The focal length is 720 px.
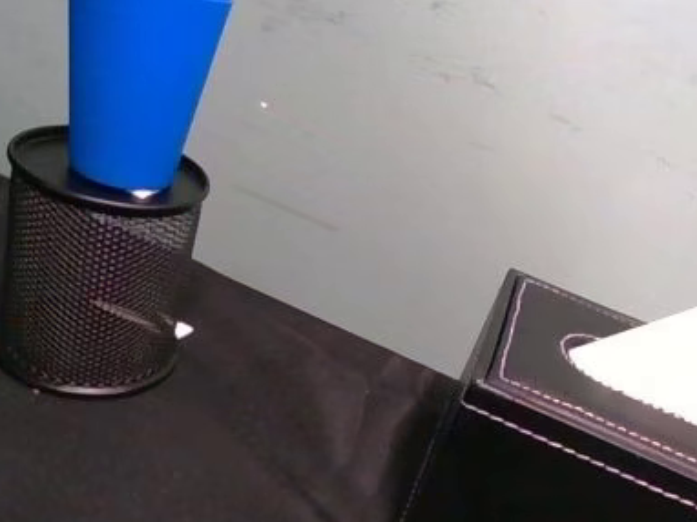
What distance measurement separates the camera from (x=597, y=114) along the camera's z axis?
0.612 m

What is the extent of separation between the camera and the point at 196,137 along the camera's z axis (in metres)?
0.750

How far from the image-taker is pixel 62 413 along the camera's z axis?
0.307 meters

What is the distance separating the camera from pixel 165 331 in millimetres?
338

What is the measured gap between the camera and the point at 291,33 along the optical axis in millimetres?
682

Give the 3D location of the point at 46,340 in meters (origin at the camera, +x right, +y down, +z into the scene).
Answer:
(-0.131, 0.034, 0.308)

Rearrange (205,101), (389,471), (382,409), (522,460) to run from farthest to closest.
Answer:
(205,101)
(382,409)
(389,471)
(522,460)

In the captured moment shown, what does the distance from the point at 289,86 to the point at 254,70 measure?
38 millimetres

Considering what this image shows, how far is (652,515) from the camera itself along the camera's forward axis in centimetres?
24.4

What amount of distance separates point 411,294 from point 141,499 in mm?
471

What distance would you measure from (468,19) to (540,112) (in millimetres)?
100

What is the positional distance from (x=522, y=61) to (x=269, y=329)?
347mm

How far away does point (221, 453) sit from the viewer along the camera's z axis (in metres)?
0.313

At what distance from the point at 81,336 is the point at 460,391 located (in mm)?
162

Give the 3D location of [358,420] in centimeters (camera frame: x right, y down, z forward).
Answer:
(0.5, 8.2, 36.5)

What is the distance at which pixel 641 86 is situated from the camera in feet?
1.950

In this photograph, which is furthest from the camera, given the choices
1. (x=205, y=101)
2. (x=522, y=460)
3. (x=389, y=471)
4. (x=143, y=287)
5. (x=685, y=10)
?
(x=205, y=101)

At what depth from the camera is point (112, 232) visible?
0.287 m

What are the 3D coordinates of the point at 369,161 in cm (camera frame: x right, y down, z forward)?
(2.0, -9.3, 69.3)

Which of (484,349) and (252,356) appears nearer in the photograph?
(484,349)

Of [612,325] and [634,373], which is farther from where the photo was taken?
[612,325]

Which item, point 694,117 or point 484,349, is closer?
point 484,349

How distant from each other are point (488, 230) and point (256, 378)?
1.185 ft
